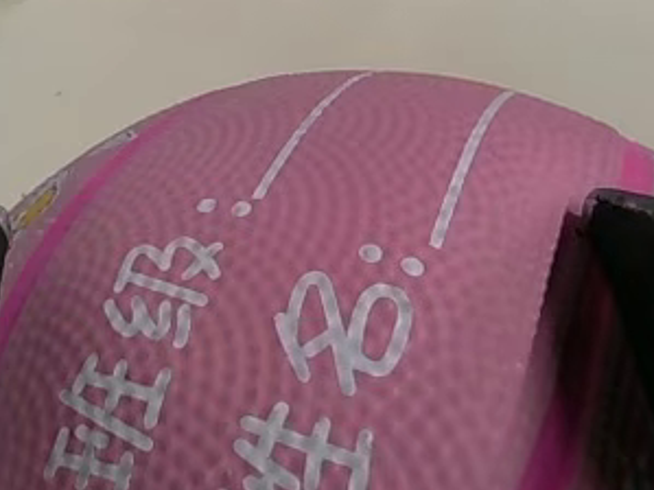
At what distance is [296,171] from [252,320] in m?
0.02

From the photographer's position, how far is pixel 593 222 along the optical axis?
98 mm

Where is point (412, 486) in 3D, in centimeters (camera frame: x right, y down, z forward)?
(0.7, 2.0, 7.9)

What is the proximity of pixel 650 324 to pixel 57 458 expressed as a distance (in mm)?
59

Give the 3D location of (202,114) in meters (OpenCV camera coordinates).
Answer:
(-0.018, -0.019, 0.124)

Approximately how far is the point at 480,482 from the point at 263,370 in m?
0.02

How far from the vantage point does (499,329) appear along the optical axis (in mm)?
89

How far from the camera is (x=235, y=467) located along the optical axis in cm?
7.8

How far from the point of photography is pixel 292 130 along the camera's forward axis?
0.356 feet

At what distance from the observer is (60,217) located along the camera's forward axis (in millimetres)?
108

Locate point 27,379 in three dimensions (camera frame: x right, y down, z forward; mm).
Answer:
(-32, 14, 90)

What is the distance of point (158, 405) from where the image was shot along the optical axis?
0.08 m

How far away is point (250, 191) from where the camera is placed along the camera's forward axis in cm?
9.8

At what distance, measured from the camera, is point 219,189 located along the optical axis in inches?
3.91

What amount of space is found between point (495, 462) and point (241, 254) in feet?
0.10

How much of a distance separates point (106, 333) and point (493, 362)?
0.126 feet

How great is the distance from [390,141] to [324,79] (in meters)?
0.02

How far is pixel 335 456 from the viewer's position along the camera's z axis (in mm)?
79
